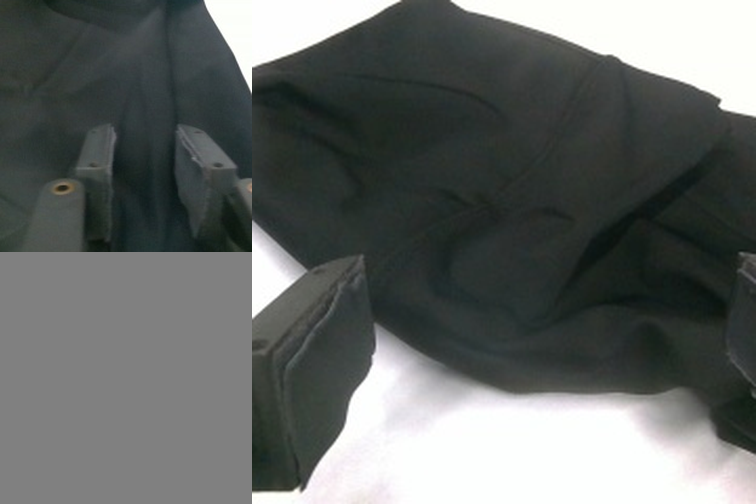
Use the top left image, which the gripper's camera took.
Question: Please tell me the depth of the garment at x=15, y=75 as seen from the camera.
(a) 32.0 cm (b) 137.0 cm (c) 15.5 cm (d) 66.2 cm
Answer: c

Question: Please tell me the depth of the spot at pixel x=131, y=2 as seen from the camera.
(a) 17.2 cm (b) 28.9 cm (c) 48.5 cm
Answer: a

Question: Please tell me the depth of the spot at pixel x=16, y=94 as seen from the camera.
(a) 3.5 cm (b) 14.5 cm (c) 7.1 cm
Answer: b

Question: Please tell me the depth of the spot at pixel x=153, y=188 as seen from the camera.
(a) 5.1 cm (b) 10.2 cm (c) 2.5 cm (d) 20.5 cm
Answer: b

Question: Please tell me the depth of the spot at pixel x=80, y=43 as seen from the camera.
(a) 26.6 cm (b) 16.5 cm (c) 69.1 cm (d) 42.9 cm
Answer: b

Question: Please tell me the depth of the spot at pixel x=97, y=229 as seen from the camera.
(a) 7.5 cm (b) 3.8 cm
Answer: a

